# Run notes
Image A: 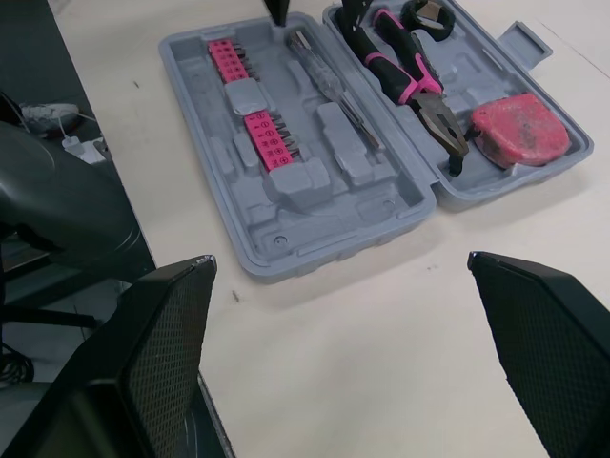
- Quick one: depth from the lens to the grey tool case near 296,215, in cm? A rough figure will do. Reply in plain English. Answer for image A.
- I'd say 22 centimeters.
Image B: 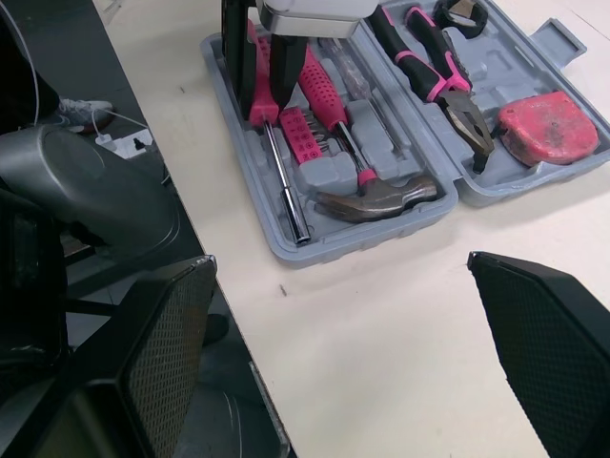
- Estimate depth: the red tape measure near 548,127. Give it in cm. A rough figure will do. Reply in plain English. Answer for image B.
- About 25 centimeters from the camera.
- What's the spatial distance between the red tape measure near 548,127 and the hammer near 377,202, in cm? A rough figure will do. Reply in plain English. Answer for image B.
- Just about 13 centimeters.
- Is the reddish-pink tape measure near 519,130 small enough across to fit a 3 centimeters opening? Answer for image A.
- No
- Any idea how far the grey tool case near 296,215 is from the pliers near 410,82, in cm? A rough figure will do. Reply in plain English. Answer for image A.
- Around 13 centimeters.
